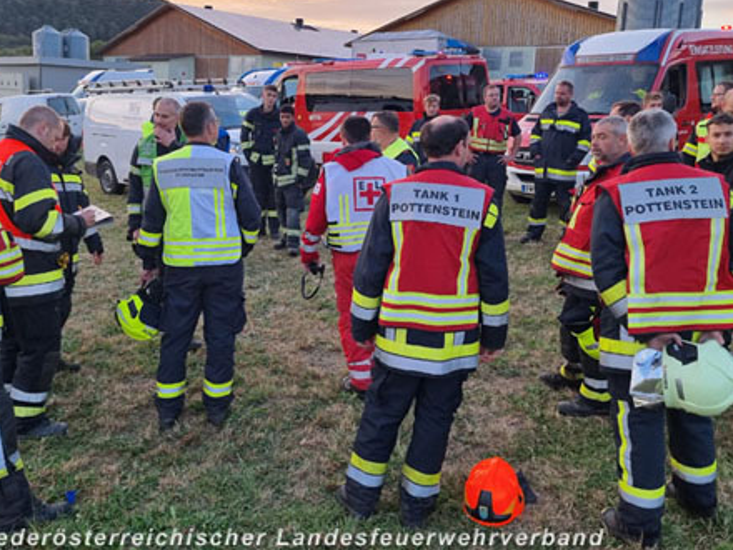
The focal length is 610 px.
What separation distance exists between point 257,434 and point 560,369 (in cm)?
246

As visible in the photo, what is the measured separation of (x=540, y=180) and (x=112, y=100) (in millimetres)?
8129

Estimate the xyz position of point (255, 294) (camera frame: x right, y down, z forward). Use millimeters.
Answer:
(-1239, 203, 6732)

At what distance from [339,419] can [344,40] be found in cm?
4757

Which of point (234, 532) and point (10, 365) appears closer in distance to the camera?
point (234, 532)

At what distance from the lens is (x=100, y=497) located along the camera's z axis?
3385mm

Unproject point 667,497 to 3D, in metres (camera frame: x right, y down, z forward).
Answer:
(1.65, 1.21, 3.53)

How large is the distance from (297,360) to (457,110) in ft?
28.5

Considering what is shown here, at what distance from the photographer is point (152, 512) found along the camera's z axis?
3.29m

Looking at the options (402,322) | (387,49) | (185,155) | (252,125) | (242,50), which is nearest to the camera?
(402,322)

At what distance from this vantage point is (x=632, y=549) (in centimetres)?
310

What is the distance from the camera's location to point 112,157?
11.4 metres

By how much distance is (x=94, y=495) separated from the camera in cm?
340

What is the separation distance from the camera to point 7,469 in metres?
2.93

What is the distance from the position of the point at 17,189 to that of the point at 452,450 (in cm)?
303

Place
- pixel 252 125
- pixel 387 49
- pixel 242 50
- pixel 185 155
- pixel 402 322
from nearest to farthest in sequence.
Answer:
1. pixel 402 322
2. pixel 185 155
3. pixel 252 125
4. pixel 387 49
5. pixel 242 50

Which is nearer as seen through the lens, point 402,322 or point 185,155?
point 402,322

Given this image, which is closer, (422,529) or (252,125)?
(422,529)

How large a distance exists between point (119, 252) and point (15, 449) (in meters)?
5.53

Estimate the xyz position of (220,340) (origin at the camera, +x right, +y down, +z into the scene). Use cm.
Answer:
(-97, 43, 401)

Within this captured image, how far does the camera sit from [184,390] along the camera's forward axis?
419cm

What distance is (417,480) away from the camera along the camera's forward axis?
3140mm

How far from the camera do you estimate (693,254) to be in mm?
2759
